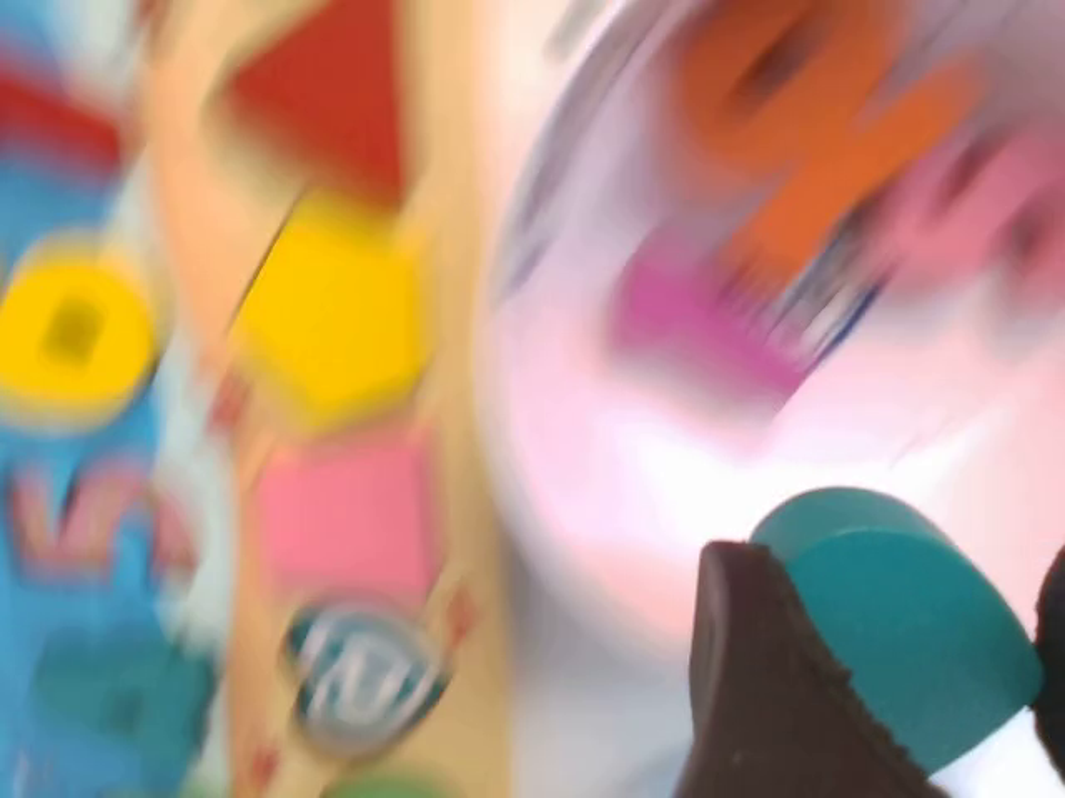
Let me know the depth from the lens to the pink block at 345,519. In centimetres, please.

From the lens, the pink block at 345,519 is about 20.9 cm away.

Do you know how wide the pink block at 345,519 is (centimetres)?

Measured across, the pink block at 345,519 comes to 3.7 cm.

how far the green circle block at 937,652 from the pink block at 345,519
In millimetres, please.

The green circle block at 937,652 and the pink block at 345,519 are 125 mm apart.

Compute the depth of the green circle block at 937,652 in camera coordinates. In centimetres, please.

The depth of the green circle block at 937,652 is 11.9 cm.

